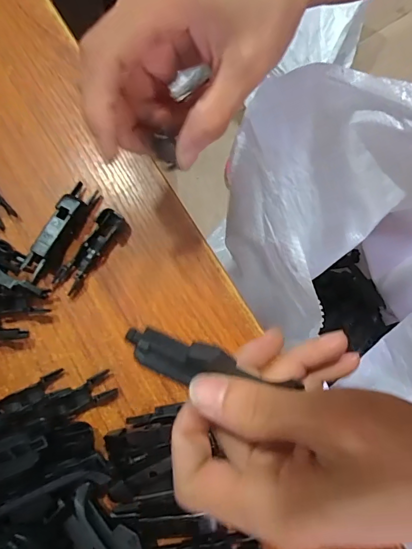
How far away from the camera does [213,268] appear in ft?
0.78

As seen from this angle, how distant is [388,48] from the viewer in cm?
86.1

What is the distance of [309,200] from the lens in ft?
1.15

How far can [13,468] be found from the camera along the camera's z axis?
194 mm

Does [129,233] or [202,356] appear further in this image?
[129,233]

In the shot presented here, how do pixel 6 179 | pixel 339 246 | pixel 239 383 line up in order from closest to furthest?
pixel 239 383 < pixel 6 179 < pixel 339 246

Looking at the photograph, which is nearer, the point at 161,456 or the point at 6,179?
the point at 161,456

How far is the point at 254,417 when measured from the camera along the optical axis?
5.56 inches

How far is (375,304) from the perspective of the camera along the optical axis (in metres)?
0.45

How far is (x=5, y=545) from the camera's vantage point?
0.19 metres

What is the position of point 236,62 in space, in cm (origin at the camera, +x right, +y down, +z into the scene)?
(1.3, -9.2, 17.2)

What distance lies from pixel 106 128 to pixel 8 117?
14.2 centimetres

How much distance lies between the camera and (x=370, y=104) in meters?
0.28

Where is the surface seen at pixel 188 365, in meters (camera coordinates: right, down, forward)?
(-0.007, 0.037, 0.161)

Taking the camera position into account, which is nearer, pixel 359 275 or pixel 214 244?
pixel 214 244

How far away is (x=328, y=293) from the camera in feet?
1.52

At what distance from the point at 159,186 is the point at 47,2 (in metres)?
0.16

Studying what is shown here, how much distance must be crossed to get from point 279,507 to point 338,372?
6.8 centimetres

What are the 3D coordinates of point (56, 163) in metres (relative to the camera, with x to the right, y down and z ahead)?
(-0.096, -0.071, 0.253)

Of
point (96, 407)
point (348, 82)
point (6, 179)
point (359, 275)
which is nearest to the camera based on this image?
point (96, 407)

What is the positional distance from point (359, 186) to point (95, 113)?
0.23 metres

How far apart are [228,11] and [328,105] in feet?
0.55

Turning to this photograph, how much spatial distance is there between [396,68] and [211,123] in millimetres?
924
